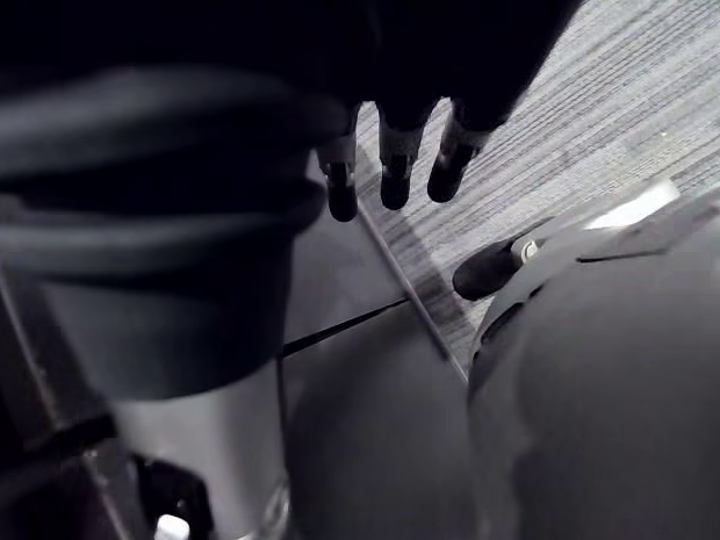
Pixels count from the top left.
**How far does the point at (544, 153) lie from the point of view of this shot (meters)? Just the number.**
0.558

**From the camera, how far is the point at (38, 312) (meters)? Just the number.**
0.087

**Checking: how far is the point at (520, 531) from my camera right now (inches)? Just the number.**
4.0

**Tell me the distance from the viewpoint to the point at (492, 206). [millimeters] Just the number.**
586

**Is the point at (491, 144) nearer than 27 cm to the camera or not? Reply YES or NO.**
NO

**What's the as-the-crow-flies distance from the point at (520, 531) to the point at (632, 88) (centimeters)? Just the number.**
63.2

